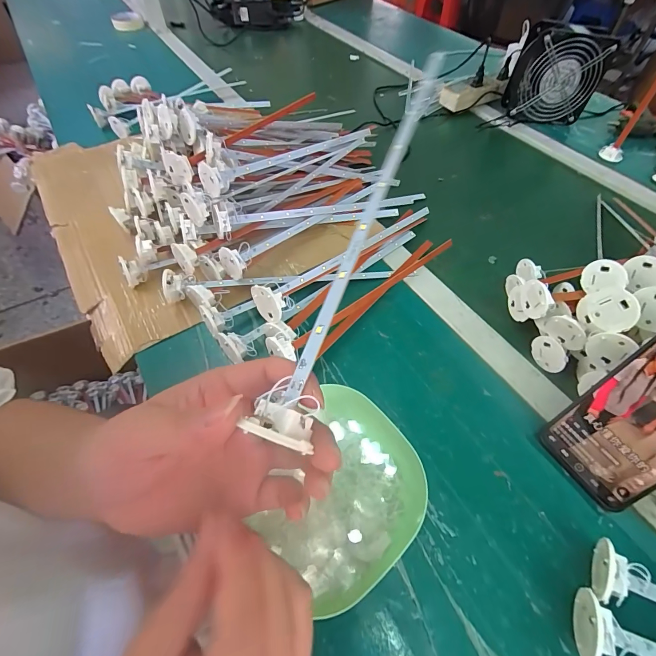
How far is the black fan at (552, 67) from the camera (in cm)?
68.0
